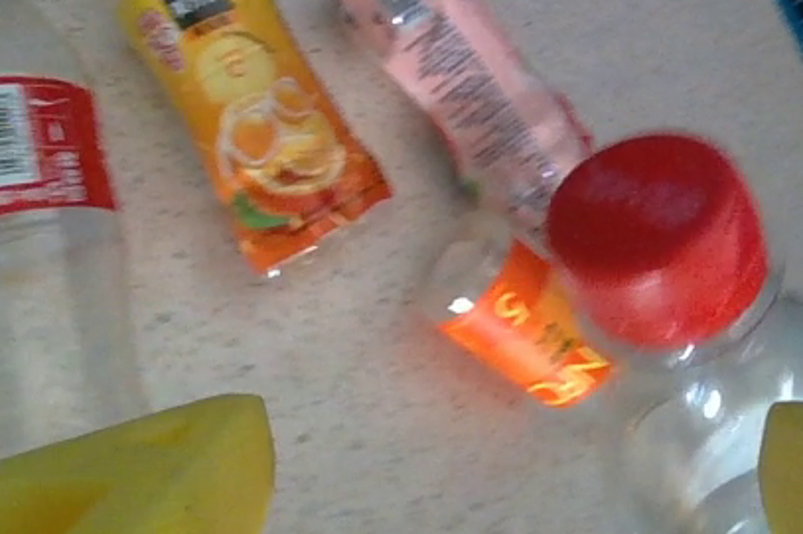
Input: When the red-capped bottle @ (x=14, y=247) is dragged toward the photo's centre, which side of it leads, right or left?
Output: Right
Input: If you covered the left half of this photo with your hand, would most of the red-capped bottle @ (x=14, y=247) still be visible?
Output: No
